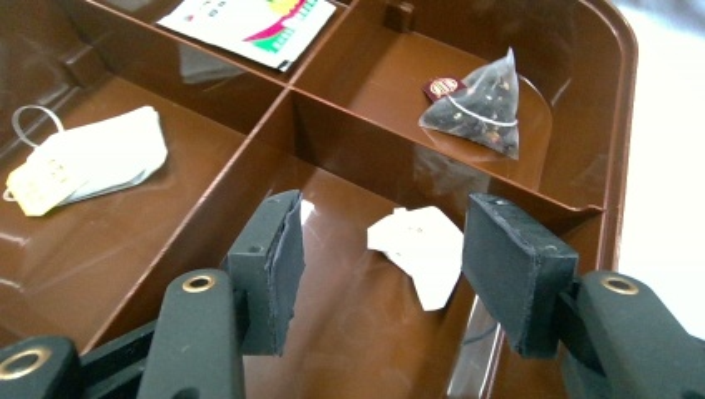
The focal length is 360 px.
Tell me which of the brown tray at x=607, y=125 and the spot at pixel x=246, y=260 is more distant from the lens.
The brown tray at x=607, y=125
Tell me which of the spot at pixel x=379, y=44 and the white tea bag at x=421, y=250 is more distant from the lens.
The spot at pixel x=379, y=44
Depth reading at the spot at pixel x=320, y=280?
6.2 in
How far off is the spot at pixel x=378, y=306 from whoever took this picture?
6.1 in
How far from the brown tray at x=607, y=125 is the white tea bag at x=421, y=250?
3.6 in
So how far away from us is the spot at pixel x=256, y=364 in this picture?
5.5 in
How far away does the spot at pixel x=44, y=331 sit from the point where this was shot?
5.4 in
